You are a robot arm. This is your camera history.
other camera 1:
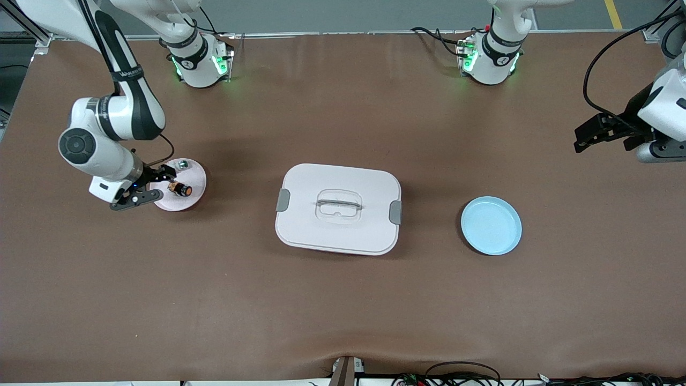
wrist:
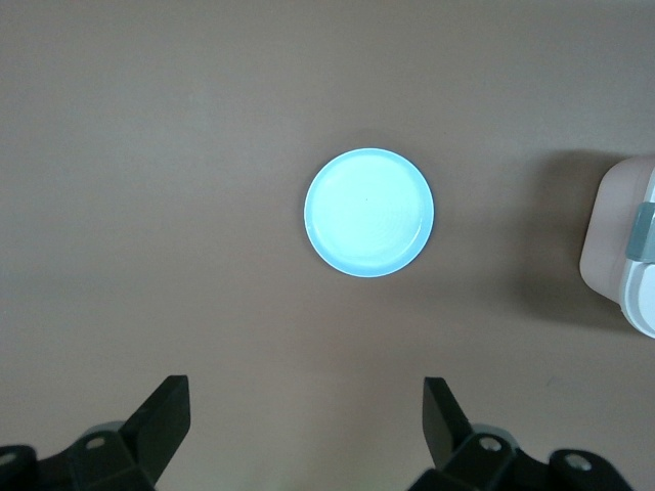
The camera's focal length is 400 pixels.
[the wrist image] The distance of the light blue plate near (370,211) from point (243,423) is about 41cm.
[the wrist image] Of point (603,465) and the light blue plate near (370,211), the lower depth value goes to point (603,465).
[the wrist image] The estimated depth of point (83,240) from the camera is 62cm.
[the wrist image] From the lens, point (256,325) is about 63cm away.
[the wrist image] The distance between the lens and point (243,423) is 66cm.
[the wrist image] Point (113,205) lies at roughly 61cm from the camera.
